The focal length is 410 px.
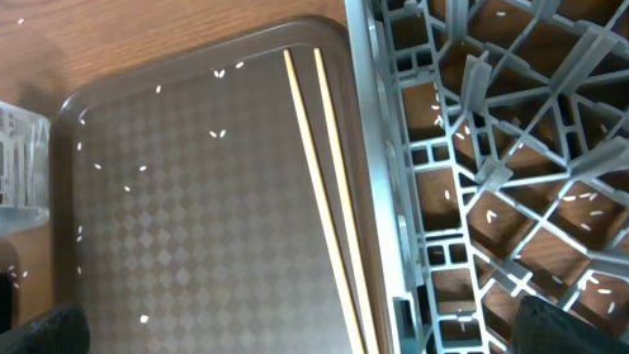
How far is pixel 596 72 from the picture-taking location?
0.255 m

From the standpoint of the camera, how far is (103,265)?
0.364 meters

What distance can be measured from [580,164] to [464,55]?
0.332 feet

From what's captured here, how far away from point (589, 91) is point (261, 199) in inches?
9.09

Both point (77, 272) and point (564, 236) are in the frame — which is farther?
point (77, 272)

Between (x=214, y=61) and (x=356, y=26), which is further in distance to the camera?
(x=214, y=61)

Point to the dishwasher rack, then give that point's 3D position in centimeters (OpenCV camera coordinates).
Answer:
(538,147), at (13.6, -1.8, 25.3)

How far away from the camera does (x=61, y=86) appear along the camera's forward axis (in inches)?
16.23

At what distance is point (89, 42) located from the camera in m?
0.408

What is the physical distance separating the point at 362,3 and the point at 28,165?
337mm

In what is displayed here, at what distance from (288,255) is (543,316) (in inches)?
9.40

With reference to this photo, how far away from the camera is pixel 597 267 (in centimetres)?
23.2

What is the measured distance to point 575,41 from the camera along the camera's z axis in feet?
0.866

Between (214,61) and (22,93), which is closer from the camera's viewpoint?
(214,61)

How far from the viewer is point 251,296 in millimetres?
314

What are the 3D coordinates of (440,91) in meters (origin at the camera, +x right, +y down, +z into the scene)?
(0.084, -0.057, 0.278)

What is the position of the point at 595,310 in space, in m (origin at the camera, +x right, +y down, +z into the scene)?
(0.169, 0.080, 0.249)

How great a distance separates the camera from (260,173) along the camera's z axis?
12.80 inches
